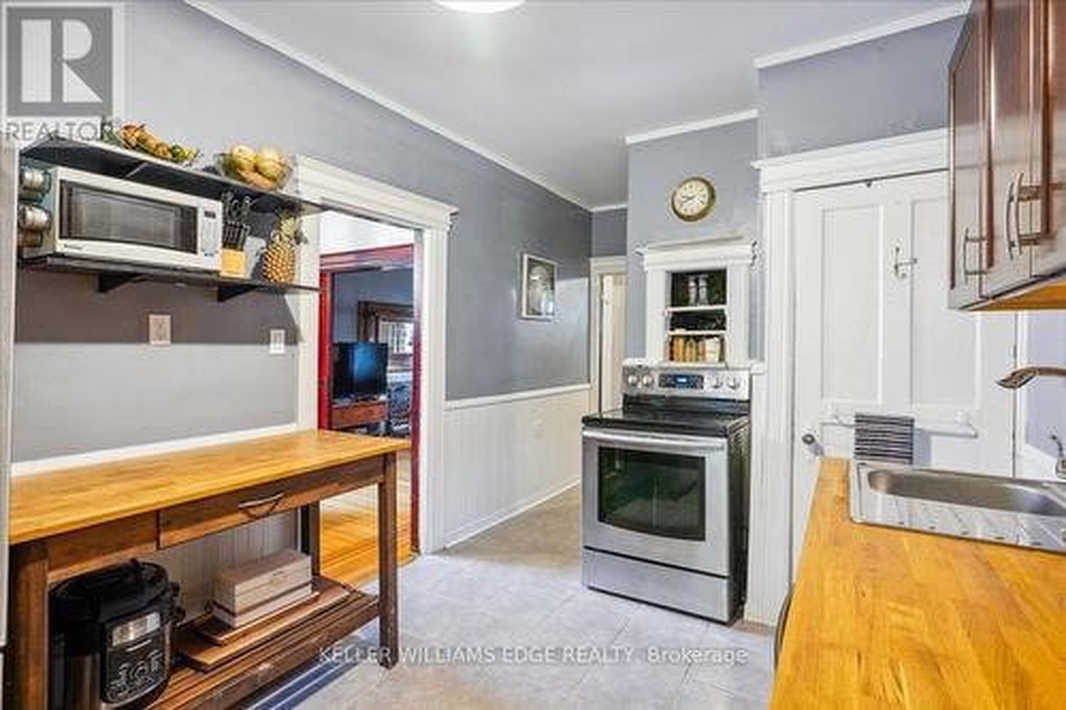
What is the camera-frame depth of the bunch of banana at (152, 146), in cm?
170.2
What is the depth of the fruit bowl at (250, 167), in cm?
200.4
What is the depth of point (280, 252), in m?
2.162
